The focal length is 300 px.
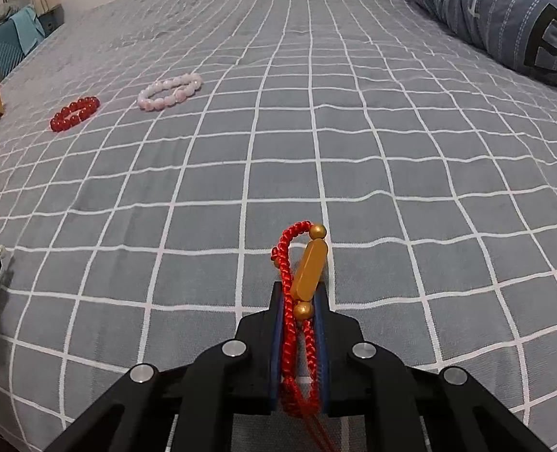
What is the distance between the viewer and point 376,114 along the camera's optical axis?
0.242 m

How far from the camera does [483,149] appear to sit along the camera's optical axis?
0.662 ft

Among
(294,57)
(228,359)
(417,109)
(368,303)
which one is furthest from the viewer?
(294,57)

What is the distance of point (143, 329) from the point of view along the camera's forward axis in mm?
135

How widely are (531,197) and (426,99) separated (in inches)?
5.80

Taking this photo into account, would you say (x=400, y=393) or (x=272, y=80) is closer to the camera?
(x=400, y=393)

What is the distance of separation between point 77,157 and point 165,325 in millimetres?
208

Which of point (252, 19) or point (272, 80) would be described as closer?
point (272, 80)

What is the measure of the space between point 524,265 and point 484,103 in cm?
20.4

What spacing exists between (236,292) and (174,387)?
8.4 cm

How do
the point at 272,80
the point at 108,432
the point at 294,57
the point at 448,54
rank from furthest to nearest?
the point at 448,54 → the point at 294,57 → the point at 272,80 → the point at 108,432

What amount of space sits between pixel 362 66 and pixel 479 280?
0.288m

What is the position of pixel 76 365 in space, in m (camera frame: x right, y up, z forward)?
(-0.111, -0.075, 0.121)

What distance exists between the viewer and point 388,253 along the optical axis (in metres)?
0.157

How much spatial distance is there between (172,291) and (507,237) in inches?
8.10

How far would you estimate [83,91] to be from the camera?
36.7 cm

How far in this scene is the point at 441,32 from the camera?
0.496 metres

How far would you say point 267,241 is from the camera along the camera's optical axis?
0.168 meters

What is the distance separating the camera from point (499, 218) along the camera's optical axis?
161 millimetres

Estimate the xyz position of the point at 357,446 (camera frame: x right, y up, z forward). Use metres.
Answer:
(0.030, -0.092, 0.094)

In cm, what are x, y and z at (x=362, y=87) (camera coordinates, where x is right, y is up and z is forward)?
(8.5, 14.4, 27.6)

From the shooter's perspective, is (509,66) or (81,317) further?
(509,66)

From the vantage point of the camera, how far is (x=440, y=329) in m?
0.123
